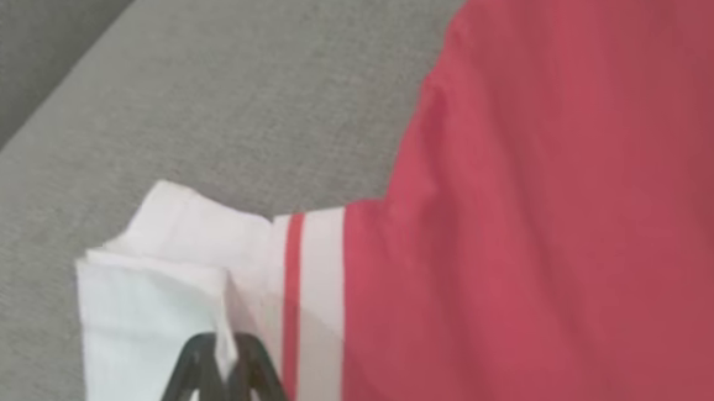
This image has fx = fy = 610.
How far back from the lens is the spot at pixel [526, 396]? Tell me briefly. The spot at pixel [526, 396] sits about 5.3 inches away.
How far off is the spot at pixel [675, 98] from whoever took this picture? Tell me briefly. The depth is 7.4 inches.
The spot at pixel [456, 52] — depth? Tell me briefly. Its depth is about 7.6 inches.
Please estimate how far the spot at pixel [456, 52] lies from the spot at pixel [451, 178]. Tell me briefly. About 1.8 inches.
Measure the spot at pixel [87, 342] to the spot at pixel [526, 396], straight line. Tell me briefly. Approximately 4.2 inches.
Which one is closer up, the spot at pixel [451, 178] or the spot at pixel [303, 314]? Tell me briefly. The spot at pixel [303, 314] is in front.
So how far away from us is the spot at pixel [25, 260] in this picture? Tell me briefly. Its depth is about 6.8 inches.
